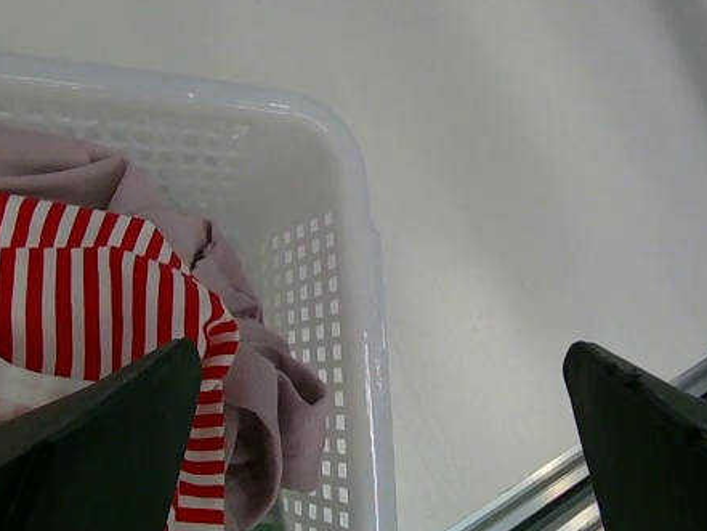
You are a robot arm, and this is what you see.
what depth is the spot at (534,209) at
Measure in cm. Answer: 44.2 cm or so.
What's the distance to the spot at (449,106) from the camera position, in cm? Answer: About 43.5 cm.
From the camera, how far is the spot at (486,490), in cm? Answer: 39.1 cm from the camera.
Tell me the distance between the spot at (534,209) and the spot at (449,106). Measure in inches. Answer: Straight line: 3.7 in.
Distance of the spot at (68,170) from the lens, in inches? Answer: 10.4 in, roughly.
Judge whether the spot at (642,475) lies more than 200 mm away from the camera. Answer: No.
